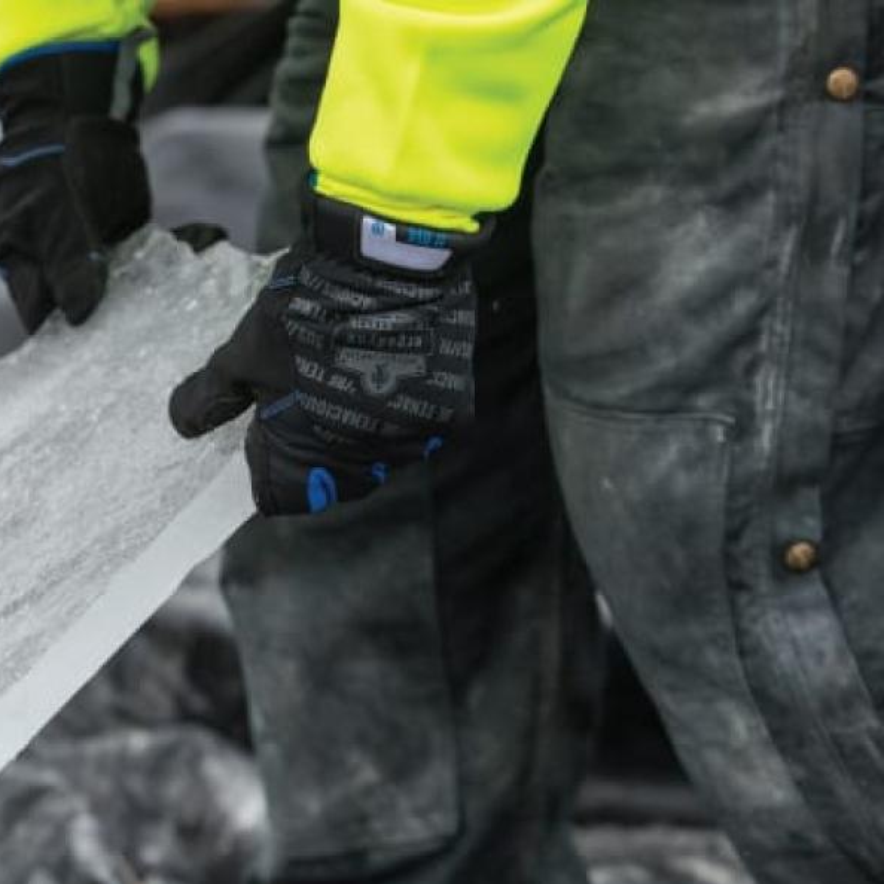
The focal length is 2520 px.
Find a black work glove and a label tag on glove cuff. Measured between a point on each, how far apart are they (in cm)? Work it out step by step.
Black work glove: at (346, 360), depth ≈ 130.6 cm
Label tag on glove cuff: at (404, 246), depth ≈ 128.7 cm
Offset in the image plane ≈ 6.4 cm
Depth offset = 130.6 − 128.7 = 1.9 cm
Total distance = √(offset in the image plane² + depth offset²) = √(6.4² + 1.9²) = 6.7 cm
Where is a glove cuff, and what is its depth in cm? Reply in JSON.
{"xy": [387, 238], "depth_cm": 128.6}
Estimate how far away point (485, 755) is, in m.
1.66
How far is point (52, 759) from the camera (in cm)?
187.8
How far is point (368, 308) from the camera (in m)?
1.30
